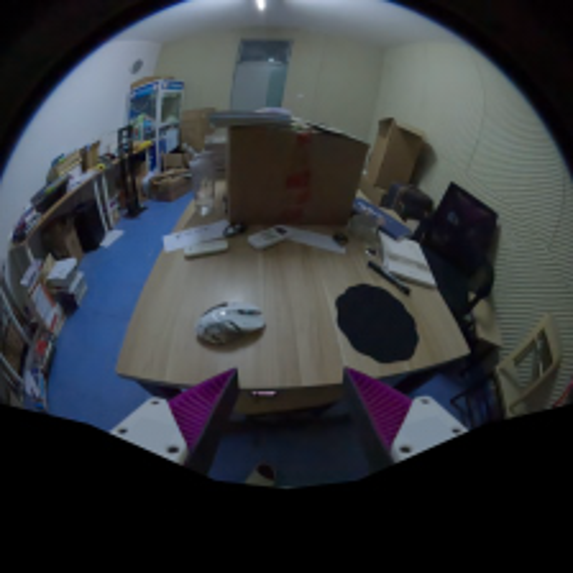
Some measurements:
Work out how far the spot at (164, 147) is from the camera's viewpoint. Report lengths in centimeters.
248.1
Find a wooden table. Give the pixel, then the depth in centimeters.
(295, 308), 46.1 cm
